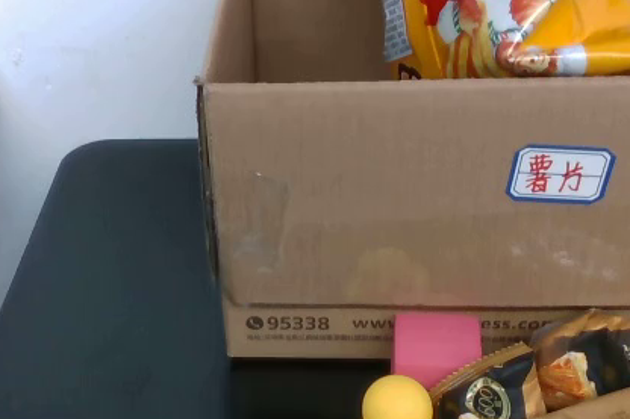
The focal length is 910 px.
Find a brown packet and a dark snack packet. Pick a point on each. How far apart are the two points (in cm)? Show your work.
Brown packet: pixel (492, 394), depth ~ 37.3 cm
Dark snack packet: pixel (597, 354), depth ~ 38.4 cm
Gap in the image plane ~ 4.9 cm
Depth gap = 38.4 - 37.3 = 1.1 cm
Total distance = sqrt(gap in the image plane**2 + depth gap**2) = sqrt(4.9**2 + 1.1**2) = 5.0 cm
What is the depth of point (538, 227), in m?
0.37
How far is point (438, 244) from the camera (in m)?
0.38
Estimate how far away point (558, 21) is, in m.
0.33
